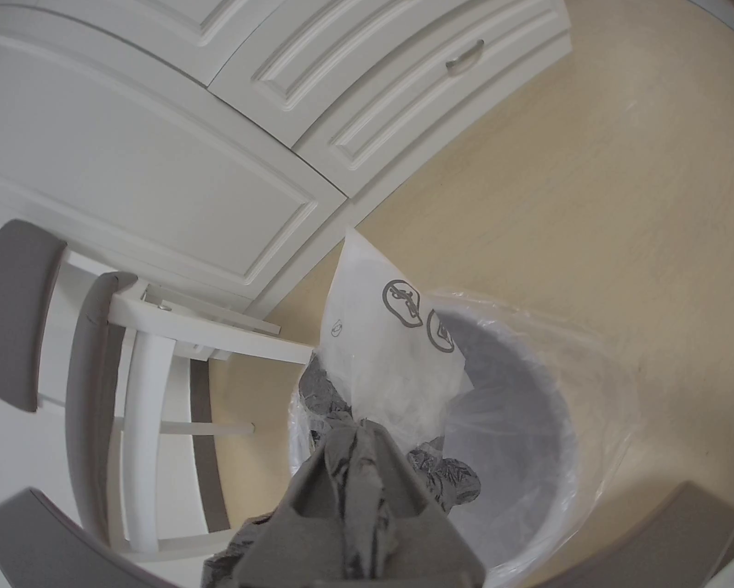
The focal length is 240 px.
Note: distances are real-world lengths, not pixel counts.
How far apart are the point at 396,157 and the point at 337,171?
0.142m

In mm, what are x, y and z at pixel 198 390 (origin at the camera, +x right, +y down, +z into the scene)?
(-740, 423, 857)

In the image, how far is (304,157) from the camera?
1.396ft

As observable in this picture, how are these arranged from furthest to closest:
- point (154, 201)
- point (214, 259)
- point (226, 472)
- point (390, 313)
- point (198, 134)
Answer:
1. point (226, 472)
2. point (214, 259)
3. point (154, 201)
4. point (198, 134)
5. point (390, 313)

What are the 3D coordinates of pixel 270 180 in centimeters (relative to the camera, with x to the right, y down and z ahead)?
(-19.2, -23.0, 43.4)

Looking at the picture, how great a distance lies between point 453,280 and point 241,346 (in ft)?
1.154

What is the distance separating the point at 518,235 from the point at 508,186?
0.111 meters

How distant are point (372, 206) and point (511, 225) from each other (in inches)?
13.26

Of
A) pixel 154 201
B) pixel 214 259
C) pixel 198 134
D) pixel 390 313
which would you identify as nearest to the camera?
pixel 390 313

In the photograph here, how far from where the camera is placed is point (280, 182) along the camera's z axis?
446 mm

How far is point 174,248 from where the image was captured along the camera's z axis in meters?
0.442

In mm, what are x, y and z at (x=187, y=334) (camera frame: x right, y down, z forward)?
(-177, 39, 198)

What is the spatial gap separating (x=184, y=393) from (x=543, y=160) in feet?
4.512

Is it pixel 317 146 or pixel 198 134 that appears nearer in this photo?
pixel 198 134

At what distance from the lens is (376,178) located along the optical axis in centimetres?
53.3

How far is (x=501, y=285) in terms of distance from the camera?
1.185 feet

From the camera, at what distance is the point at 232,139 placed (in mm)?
343

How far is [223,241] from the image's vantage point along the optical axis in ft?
1.608

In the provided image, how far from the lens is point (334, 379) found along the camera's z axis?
97 mm

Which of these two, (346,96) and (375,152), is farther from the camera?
(375,152)

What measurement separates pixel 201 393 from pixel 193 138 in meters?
0.997

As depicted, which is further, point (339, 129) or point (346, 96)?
point (339, 129)

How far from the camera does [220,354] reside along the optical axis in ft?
2.721
